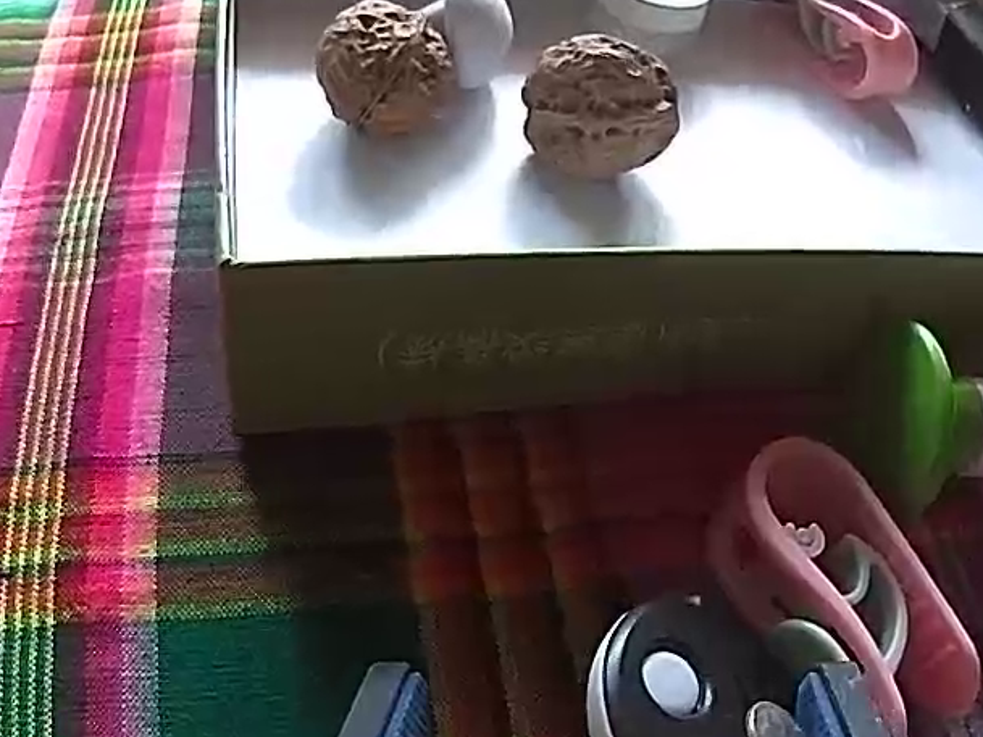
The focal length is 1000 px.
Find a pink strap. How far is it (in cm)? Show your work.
Position in the image: (793, 481)
Edges: (747, 470), (908, 696)
Size in the image = sqrt((908 - 747)^2 + (696 - 470)^2) = 277 px
True size: about 4.1 cm
Distance from the camera = focal length * true size / size in the image = 1000 * 4.1 / 277 = 14.8 cm
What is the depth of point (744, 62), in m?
0.243
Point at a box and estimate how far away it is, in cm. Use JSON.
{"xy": [389, 278], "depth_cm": 12.5}
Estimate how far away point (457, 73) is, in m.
0.198
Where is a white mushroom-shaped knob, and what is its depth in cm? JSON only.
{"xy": [470, 15], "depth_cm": 19.0}
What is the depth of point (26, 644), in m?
0.117
